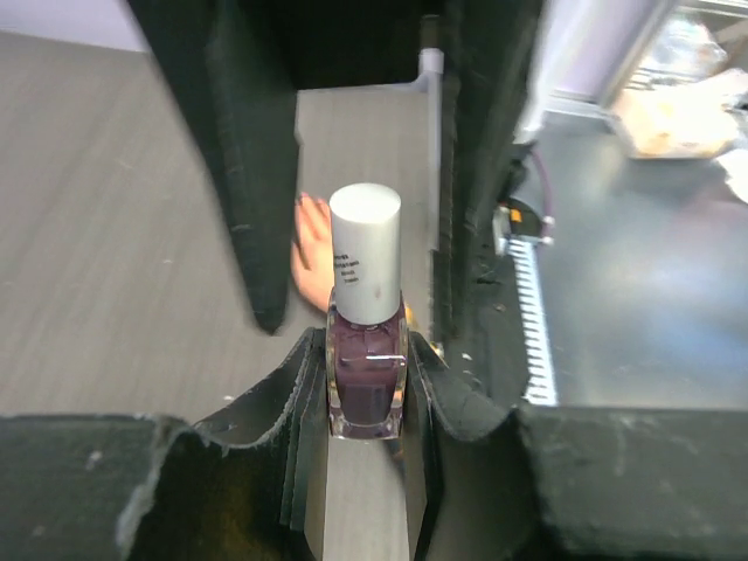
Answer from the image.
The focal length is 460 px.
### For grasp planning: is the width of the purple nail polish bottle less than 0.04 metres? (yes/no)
yes

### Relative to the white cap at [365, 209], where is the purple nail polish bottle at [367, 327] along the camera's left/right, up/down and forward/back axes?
0.000 metres to the right, then 0.026 metres down, then 0.016 metres forward

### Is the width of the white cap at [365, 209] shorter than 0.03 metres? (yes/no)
yes

